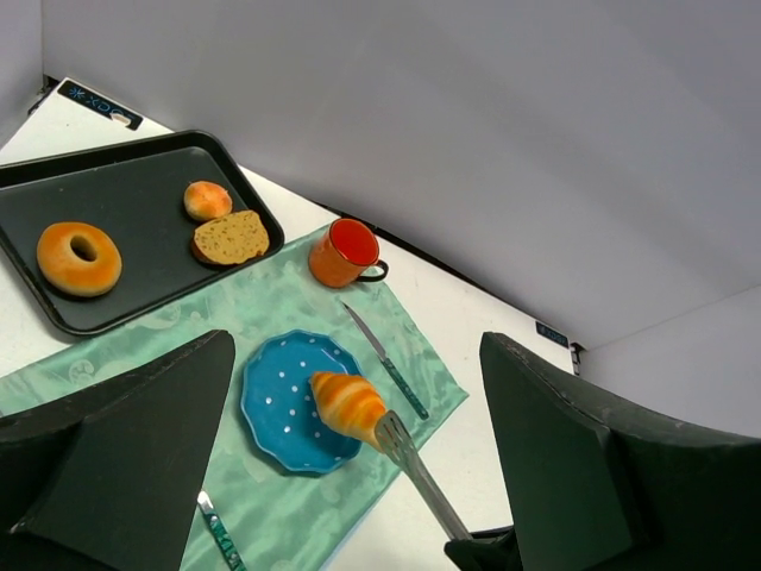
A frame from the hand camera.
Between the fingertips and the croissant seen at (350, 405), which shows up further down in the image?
the croissant seen at (350, 405)

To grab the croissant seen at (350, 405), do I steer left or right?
left

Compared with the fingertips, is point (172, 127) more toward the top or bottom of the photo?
top

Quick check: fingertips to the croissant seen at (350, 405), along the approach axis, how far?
6.9 in

